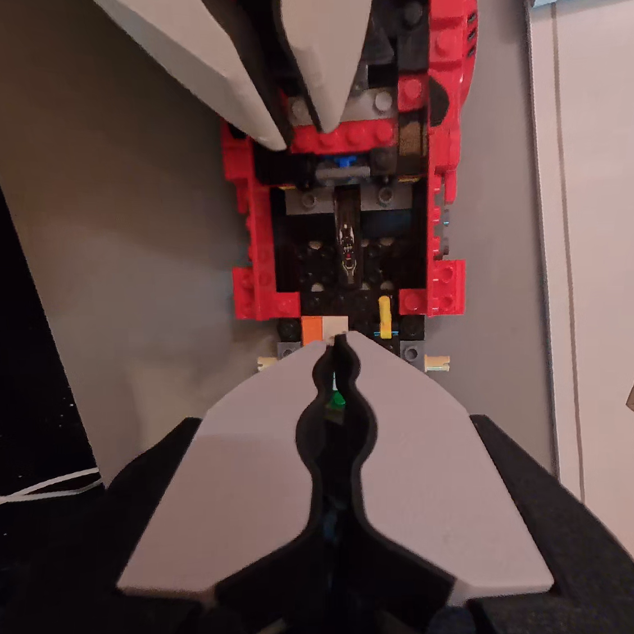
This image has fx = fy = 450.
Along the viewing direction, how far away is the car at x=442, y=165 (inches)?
~5 inches

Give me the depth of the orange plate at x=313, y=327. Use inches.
~6 inches

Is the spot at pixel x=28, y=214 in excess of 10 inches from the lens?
No

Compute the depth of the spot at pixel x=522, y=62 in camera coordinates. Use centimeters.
~14 centimeters

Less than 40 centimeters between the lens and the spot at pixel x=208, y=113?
Yes

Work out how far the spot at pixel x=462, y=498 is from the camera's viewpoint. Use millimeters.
~72 millimeters

